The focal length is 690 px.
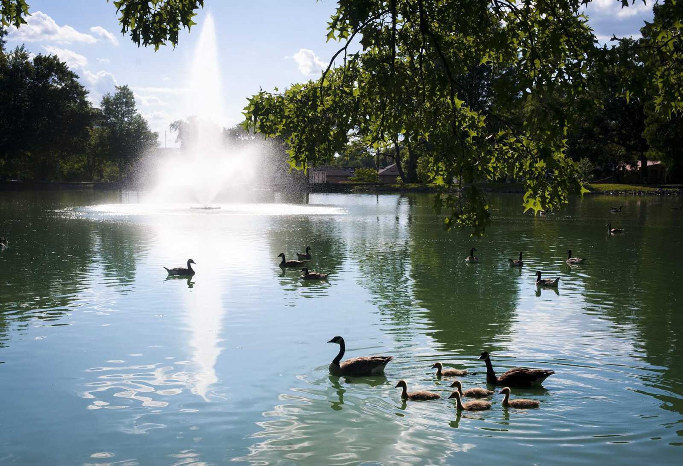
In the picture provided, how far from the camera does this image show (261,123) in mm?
14961

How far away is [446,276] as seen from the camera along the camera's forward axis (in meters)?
27.4

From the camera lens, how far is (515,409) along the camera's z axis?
40.5ft

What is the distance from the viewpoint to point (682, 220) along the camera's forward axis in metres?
53.7

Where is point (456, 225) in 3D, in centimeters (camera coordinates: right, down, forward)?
(704, -49, 4256)

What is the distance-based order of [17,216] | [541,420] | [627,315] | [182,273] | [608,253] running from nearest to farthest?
[541,420] → [627,315] → [182,273] → [608,253] → [17,216]

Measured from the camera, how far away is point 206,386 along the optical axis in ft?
44.5

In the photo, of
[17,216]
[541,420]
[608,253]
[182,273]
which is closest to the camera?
[541,420]

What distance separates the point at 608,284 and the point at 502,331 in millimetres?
9335

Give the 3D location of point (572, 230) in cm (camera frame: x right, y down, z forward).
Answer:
(1587, -20, 4766)

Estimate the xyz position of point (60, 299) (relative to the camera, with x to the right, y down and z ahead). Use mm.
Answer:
(-8900, 2096, 21938)

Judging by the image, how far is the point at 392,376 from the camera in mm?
14375

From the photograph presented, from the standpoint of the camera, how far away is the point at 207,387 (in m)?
13.5

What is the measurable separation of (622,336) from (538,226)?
3367 cm

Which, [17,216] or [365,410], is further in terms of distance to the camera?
[17,216]

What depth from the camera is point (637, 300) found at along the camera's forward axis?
22359 millimetres

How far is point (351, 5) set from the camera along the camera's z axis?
12.9m

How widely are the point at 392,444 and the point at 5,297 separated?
16.0 meters

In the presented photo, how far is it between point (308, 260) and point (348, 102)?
17.7m

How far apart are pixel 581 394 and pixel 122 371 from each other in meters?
9.19

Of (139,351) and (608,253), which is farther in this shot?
(608,253)

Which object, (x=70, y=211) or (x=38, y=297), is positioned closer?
(x=38, y=297)

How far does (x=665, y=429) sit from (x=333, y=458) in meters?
5.49
